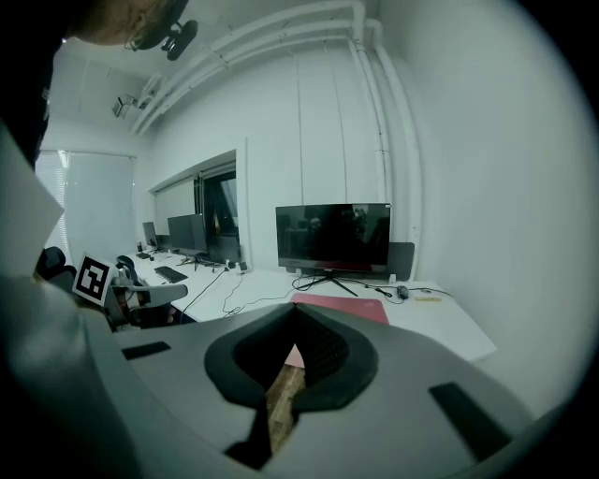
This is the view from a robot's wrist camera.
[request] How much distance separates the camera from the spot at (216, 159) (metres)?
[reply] 1.224
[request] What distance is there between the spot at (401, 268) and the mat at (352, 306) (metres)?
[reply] 0.414
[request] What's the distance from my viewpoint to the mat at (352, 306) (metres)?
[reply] 0.605
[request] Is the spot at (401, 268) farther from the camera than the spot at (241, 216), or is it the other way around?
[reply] spot at (241, 216)
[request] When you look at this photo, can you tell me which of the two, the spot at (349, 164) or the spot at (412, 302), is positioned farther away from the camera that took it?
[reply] spot at (349, 164)
